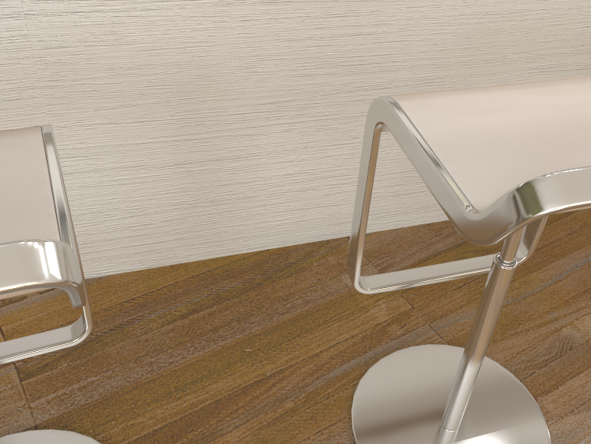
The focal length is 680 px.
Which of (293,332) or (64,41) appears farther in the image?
(293,332)

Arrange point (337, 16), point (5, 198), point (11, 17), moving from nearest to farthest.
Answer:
point (5, 198) → point (11, 17) → point (337, 16)

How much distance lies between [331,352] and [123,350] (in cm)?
47

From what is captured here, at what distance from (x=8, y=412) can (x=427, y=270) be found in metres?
0.89

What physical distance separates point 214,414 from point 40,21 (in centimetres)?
84

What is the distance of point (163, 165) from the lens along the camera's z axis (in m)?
1.55

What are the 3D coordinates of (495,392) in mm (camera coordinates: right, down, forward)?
(440, 374, 1485)

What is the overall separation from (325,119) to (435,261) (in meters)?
0.51

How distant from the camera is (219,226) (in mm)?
1717

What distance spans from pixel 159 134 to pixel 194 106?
0.10m

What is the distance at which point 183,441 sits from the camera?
1.38 metres

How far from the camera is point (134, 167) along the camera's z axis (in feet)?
5.02

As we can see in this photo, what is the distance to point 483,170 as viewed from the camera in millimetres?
864

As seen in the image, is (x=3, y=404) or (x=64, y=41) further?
(x=3, y=404)

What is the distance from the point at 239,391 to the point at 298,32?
2.54 feet

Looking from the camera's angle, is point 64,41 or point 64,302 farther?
point 64,302

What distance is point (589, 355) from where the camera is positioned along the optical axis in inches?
62.5

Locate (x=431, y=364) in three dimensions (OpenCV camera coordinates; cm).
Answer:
(31, 32, 153)

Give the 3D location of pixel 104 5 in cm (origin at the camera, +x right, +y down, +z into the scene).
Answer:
(-35, -40, 128)

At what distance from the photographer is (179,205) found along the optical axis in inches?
64.4

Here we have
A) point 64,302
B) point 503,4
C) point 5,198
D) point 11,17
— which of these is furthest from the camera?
point 64,302

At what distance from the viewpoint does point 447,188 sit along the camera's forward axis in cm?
84

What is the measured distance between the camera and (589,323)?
1.66 m
